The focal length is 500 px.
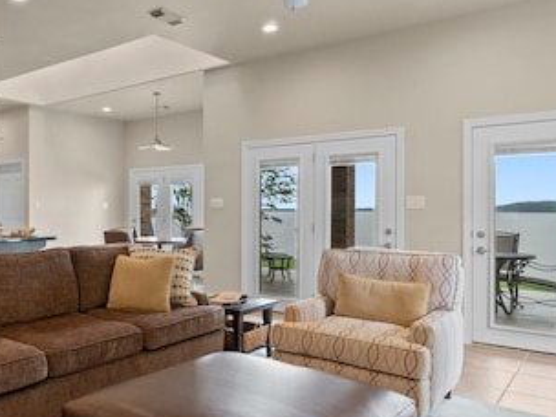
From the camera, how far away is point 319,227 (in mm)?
5870

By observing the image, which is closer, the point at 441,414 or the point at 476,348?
the point at 441,414

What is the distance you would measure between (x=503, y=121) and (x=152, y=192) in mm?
6876

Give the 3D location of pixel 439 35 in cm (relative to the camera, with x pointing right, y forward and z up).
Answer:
(148, 518, 164)

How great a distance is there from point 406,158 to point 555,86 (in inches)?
51.5

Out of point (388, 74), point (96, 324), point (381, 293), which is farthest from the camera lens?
point (388, 74)

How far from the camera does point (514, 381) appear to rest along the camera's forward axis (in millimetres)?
3962

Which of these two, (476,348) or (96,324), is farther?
(476,348)

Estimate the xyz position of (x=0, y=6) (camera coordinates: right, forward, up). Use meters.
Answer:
(-2.49, 4.21, 1.82)

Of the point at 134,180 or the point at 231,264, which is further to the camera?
the point at 134,180

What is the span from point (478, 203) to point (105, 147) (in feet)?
24.1

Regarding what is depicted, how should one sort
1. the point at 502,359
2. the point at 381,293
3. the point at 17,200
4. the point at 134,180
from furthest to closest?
the point at 134,180 → the point at 17,200 → the point at 502,359 → the point at 381,293

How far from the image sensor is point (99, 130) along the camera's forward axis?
978 cm

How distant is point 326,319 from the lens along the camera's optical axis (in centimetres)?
355

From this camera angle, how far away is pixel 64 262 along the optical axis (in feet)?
11.1

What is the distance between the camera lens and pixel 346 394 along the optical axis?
2117 mm

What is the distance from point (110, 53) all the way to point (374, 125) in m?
4.03

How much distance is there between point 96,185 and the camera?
381 inches

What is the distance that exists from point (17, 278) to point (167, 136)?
7.10 metres

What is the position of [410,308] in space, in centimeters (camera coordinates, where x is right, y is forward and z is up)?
(82, 344, -65)

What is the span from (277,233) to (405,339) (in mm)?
3235

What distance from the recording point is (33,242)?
5315 mm

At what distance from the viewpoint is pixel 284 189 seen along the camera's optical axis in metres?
6.10
